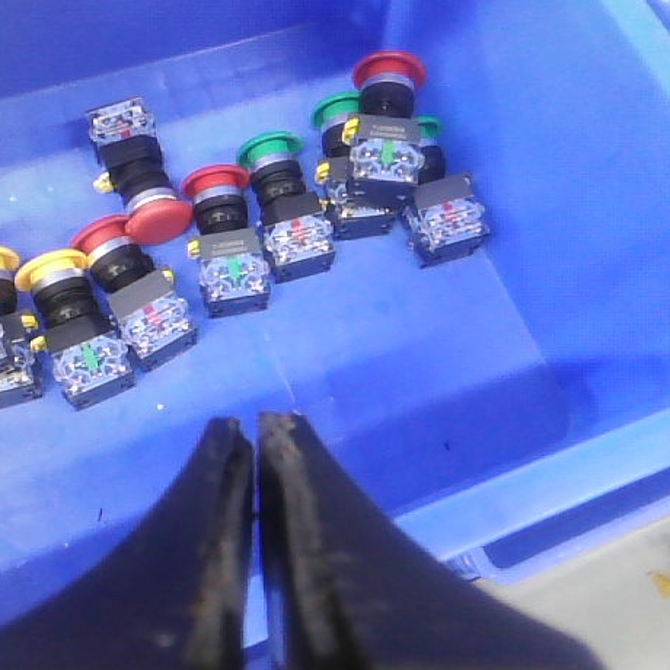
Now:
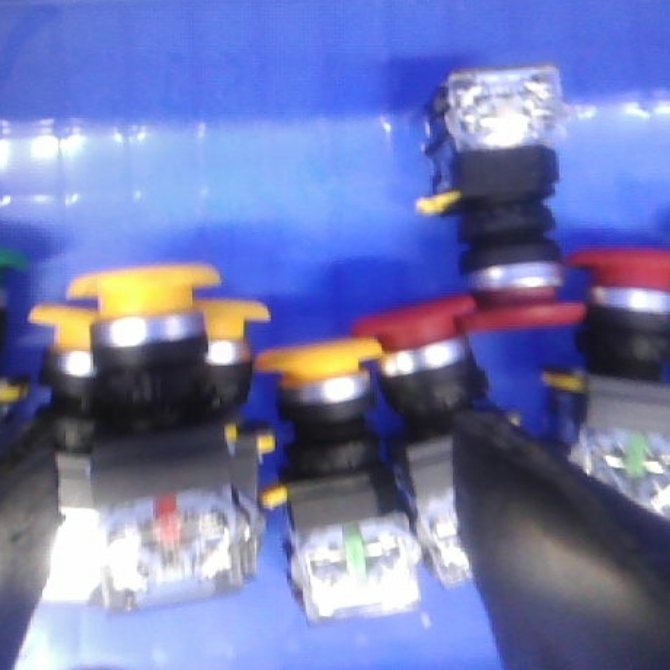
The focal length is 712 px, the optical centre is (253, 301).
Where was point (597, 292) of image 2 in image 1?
[196, 197]
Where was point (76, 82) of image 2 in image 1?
out of view
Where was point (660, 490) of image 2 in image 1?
[250, 282]
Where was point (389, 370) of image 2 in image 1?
[90, 263]
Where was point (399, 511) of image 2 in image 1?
[110, 331]
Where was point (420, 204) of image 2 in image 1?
[95, 184]
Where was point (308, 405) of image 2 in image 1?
[44, 288]
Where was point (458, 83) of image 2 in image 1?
[91, 116]
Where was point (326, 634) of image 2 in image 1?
[100, 430]
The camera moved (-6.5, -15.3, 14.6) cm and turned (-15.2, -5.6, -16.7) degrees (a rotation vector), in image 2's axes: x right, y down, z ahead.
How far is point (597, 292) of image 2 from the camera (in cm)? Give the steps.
Match in image 1: (196, 197)
Lens distortion: small
Corrected for the turn = (196, 197) rotated by (15.2, 5.6, 16.7) degrees = (327, -9)
Shift in y = -9 - 292 = -301 px
Pixels from centre = -9 - 301 = -310 px
Depth = (focal length * move down - pixels from centre * move ahead) / shift = (712 * (-15.3) - (-310) * 14.6) / (-301) = (-10893.6 - (-4526)) / (-301) = -6367.6 / (-301) = 21.2 cm
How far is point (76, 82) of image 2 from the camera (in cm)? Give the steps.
Match in image 1: out of view, so can't triangulate
Estimated depth ≈ 23.7 cm
